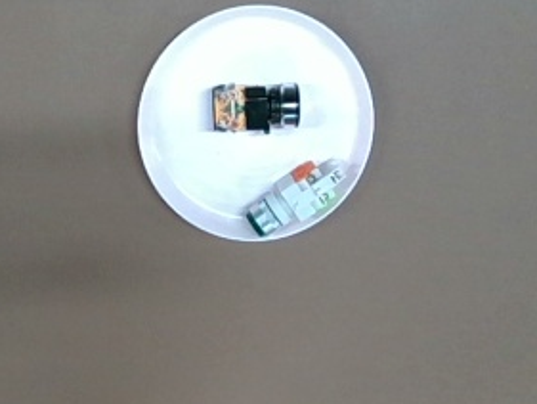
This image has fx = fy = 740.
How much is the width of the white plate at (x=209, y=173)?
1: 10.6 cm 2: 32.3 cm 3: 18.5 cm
3: 18.5 cm
